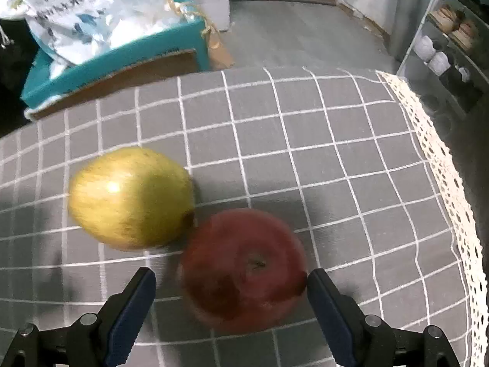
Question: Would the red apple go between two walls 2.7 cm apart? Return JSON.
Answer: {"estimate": false}

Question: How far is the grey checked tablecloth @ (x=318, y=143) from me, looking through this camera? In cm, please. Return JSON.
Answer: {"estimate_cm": 18}

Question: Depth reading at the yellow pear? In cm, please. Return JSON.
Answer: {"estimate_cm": 11}

